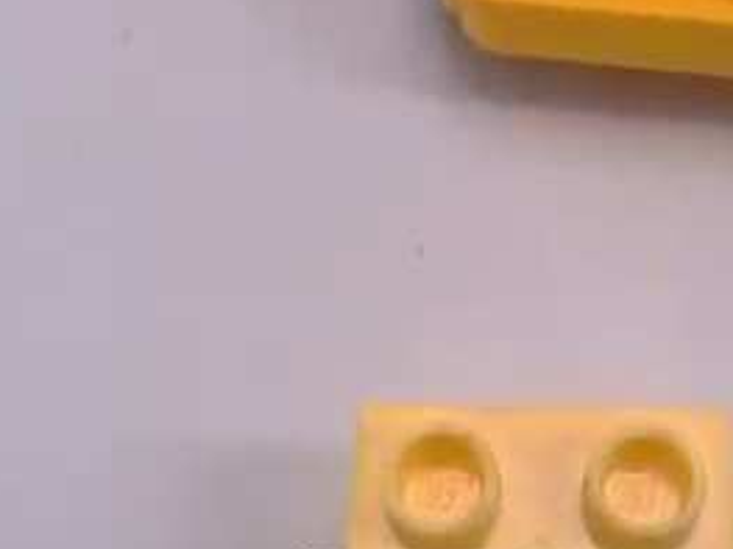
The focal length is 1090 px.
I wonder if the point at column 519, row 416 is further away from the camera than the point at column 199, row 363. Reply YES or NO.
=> NO
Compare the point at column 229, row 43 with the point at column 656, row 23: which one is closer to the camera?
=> The point at column 656, row 23 is closer to the camera.
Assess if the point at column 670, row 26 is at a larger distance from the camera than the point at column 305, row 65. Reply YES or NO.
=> NO
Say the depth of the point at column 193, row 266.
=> It's about 129 mm away.
